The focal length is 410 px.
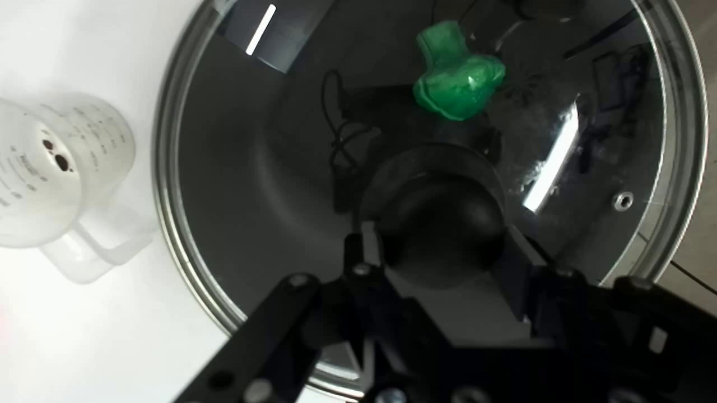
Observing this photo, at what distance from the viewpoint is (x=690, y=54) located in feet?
0.63

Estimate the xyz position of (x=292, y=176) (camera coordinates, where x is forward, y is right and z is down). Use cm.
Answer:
(31.2, -5.1, -2.0)

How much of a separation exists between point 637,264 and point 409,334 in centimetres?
20.3

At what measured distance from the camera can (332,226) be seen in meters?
0.33

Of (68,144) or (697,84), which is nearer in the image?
(697,84)

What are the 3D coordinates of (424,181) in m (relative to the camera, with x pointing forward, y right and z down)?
(0.153, 0.025, -0.008)

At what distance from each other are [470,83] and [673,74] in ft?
0.34

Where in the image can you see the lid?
(235,184)

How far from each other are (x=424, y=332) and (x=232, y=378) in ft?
0.14

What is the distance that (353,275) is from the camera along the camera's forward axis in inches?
4.85

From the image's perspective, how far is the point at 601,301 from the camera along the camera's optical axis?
11.2cm

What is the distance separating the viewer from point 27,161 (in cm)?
28.0

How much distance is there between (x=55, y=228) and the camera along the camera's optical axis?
244 mm

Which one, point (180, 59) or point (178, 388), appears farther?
point (178, 388)

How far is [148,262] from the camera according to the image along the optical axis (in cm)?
33.9

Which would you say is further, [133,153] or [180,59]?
[133,153]

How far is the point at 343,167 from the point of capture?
1.035 feet

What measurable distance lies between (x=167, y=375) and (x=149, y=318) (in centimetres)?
6.3
